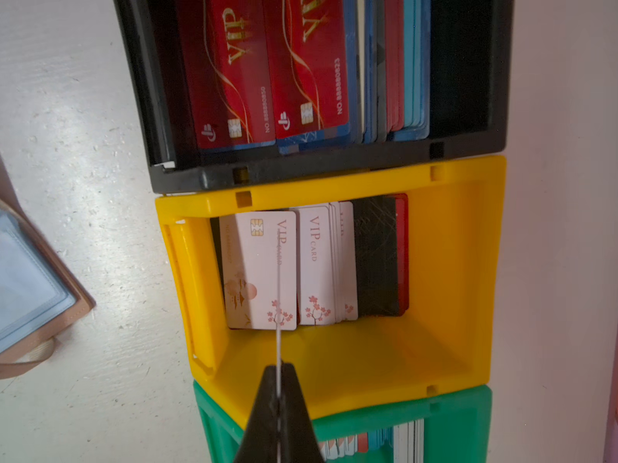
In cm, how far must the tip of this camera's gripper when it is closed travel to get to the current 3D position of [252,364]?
8.2

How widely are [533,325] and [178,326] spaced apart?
323 millimetres

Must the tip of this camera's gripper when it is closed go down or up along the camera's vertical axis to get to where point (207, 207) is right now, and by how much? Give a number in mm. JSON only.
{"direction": "up", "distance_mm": 60}

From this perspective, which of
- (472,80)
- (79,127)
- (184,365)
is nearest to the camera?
(472,80)

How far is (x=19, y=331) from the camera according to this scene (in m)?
0.17

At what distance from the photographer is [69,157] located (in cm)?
16.0

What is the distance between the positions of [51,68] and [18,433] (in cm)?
26.9

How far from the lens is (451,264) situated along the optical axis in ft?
0.55

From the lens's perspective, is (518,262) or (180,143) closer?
(180,143)

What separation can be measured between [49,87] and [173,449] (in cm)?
28.3

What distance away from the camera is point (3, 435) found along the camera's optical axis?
0.615 feet

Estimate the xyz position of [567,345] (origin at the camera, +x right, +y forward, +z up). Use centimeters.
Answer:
(24.9, 28.1, -10.4)

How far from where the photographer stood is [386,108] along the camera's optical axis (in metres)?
0.16

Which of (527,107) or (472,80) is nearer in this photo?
(472,80)

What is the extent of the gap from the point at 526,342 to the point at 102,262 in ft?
1.24

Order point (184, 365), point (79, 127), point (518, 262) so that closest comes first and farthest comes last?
point (79, 127) < point (184, 365) < point (518, 262)

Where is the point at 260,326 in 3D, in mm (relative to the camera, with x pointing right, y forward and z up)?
(-38, 194, -67)

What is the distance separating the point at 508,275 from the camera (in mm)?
252

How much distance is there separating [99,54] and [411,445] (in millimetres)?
333

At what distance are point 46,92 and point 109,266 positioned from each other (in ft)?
0.38

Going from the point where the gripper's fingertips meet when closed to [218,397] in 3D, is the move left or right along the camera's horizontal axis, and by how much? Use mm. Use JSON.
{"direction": "left", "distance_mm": 45}

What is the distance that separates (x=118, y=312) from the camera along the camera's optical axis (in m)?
0.19

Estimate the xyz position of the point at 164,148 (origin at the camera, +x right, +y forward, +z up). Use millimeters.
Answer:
(-78, 132, 42)

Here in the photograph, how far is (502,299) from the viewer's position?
255 mm

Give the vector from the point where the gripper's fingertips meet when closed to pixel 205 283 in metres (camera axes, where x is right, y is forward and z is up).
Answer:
(-0.055, 0.059, 0.021)

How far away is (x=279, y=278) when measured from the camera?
0.19 m

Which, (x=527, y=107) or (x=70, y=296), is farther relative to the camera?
(x=527, y=107)
